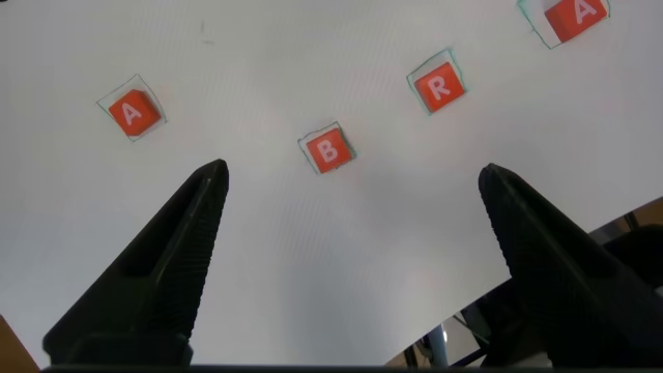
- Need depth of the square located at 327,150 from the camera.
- 28.5cm.
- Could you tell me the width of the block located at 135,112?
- 3.4cm.
